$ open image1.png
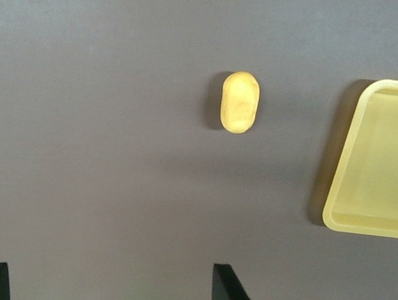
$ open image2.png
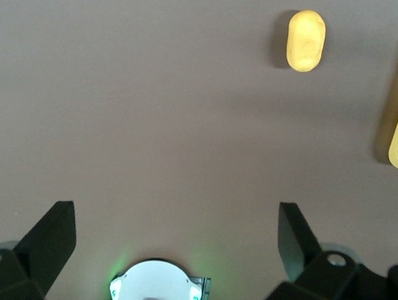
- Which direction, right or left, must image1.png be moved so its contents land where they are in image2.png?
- right
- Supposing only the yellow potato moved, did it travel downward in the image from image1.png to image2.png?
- no
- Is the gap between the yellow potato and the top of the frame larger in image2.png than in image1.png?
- no
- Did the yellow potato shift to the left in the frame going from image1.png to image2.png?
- no
